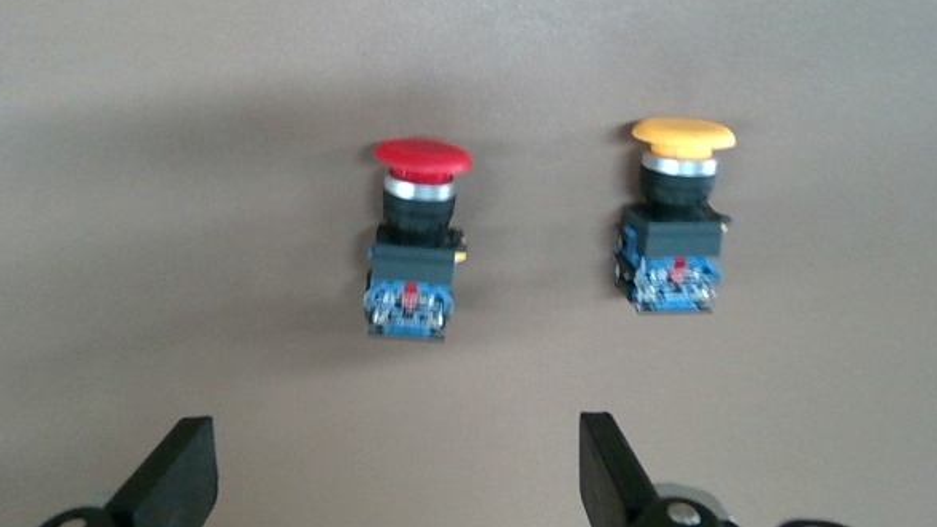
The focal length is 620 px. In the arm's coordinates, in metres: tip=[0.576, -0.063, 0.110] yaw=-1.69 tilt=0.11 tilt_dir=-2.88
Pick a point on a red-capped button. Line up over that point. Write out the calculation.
Red-capped button: pixel (419, 160)
Going straight down, the gripper lands at: (399, 302)
Error right in the picture ≈ 0.009 m
Error up in the picture ≈ 0.058 m
Picture right, in the arm's axes = (cos(yaw), sin(yaw)) = (cos(-1.69), sin(-1.69)) = (-0.119, -0.993)
Picture up, in the arm's axes = (-sin(yaw), cos(yaw)) = (0.993, -0.119)
Move = error right × picture right + error up × picture up = 0.009 × (-0.119, -0.993) + 0.058 × (0.993, -0.119) = (0.057, -0.016) m
Target = tip + move = (0.576, -0.063) + (0.057, -0.016) = (0.633, -0.079) m
Length of the move = √(0.057² + (-0.016)²) = 0.059 m
Already lined up (within 0.02 m)? 0.059 ≥ 0.02, so no
